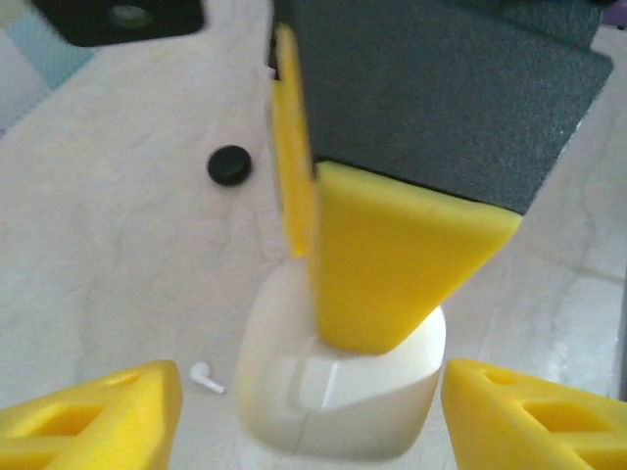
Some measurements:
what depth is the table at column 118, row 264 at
roughly 37.9 centimeters

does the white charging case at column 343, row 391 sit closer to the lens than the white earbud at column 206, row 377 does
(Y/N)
Y

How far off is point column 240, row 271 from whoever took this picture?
roughly 36.3 centimeters

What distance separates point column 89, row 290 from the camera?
roughly 36.7 centimeters

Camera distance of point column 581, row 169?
roughly 38.9 centimeters

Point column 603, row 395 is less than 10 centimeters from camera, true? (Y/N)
N

